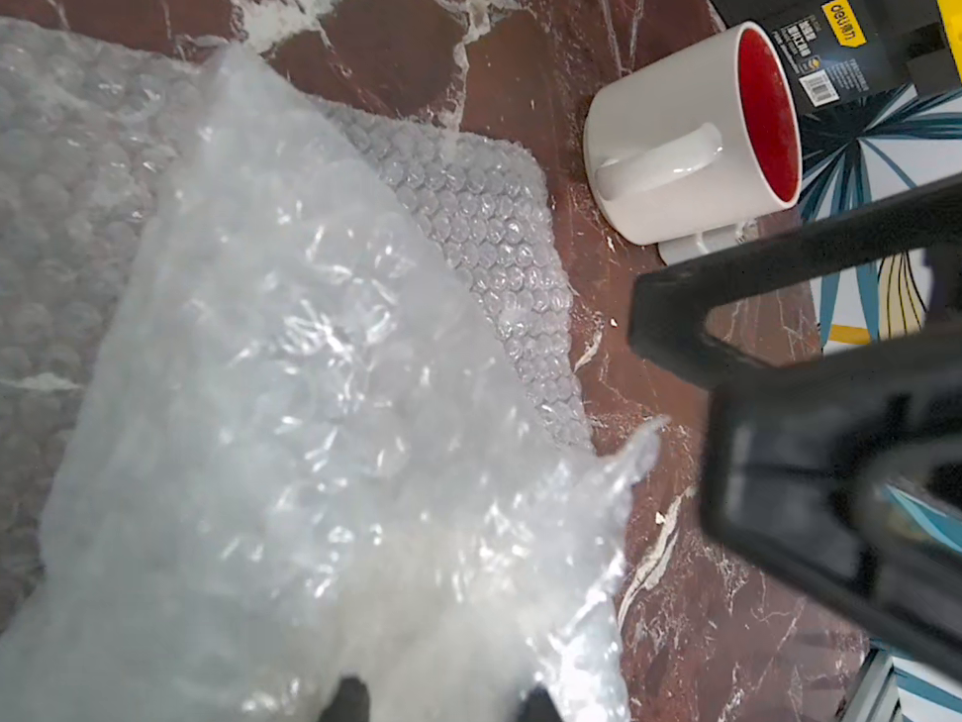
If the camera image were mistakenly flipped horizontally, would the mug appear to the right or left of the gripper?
Left.
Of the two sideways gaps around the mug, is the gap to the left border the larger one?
Yes.
